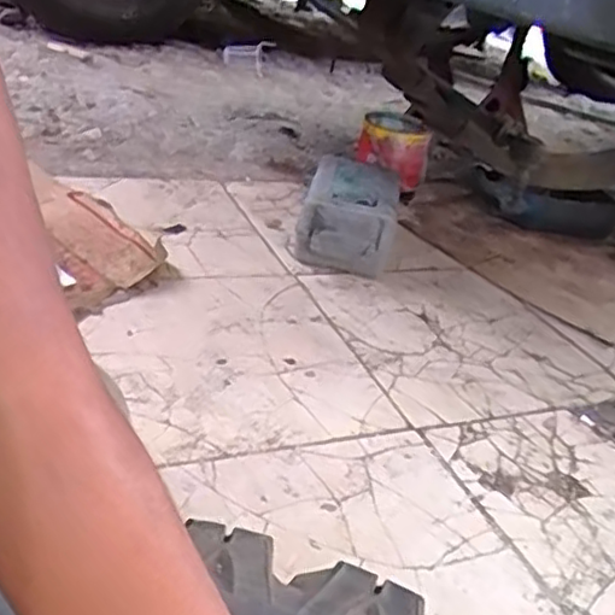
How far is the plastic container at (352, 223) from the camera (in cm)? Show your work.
Opposite edges: (361, 162), (337, 270)
Real size ≈ 19.0 cm
Size in the image = √((361 − 337)² + (270 − 162)²) = 111 px
Focal length ≈ 730 px
Distance from the camera = focal length × real size ÷ size in the image = 730 × 19.0 ÷ 111 = 125.0 cm
